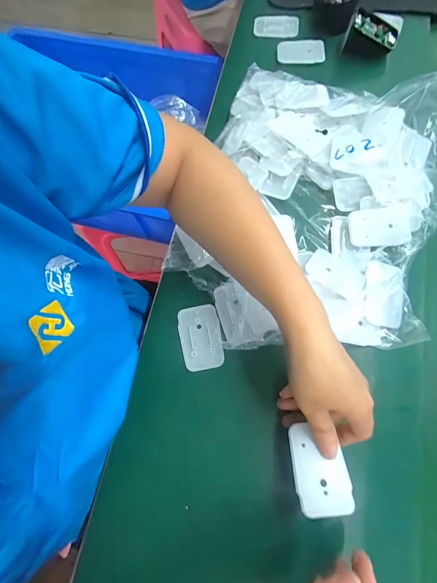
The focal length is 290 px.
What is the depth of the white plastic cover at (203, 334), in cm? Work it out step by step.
Opposite edges: (195, 306), (207, 370)
Actual size ≈ 7.1 cm
Size in pixels = √((207 - 195)² + (370 - 306)²) = 65 px
Distance from the camera = focal length × actual size / size in pixels = 290 × 7.1 / 65 = 31.7 cm
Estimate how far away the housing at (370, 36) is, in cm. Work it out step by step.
Opposite edges: (347, 28), (396, 43)
Actual size ≈ 7.4 cm
Size in pixels = √((396 - 347)² + (43 - 28)²) = 51 px
Distance from the camera = focal length × actual size / size in pixels = 290 × 7.4 / 51 = 42.1 cm
